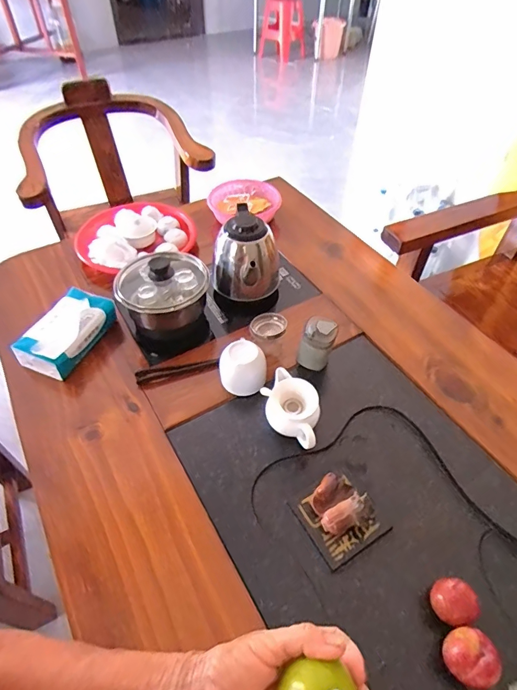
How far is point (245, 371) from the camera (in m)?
0.648
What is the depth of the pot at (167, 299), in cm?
78.1
